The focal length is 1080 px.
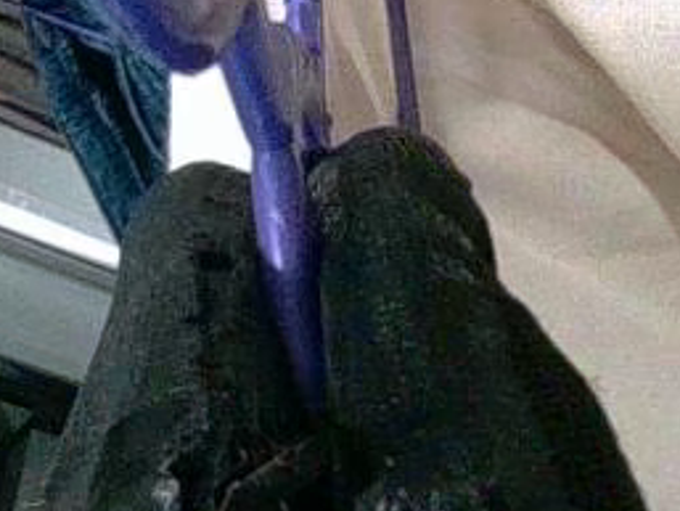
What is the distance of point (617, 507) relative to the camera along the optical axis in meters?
0.066

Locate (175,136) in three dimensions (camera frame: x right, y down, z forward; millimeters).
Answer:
(-19, -14, 122)

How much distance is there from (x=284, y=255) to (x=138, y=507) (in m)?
0.023

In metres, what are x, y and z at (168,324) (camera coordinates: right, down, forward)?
(-0.011, 0.004, 0.069)

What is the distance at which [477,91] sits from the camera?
0.176m

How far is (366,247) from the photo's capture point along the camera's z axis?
0.076m

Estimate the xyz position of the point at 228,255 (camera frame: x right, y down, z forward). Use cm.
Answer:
(-0.8, 0.0, 7.6)

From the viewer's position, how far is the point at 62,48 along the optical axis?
2.620 ft

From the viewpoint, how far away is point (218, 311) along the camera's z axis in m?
0.071

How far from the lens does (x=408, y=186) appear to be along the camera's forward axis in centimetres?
7.9

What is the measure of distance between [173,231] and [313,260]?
1.0 centimetres

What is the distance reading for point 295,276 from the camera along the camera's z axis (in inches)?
3.03

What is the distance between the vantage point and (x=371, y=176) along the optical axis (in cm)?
8.0

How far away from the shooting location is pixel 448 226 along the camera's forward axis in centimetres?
7.7
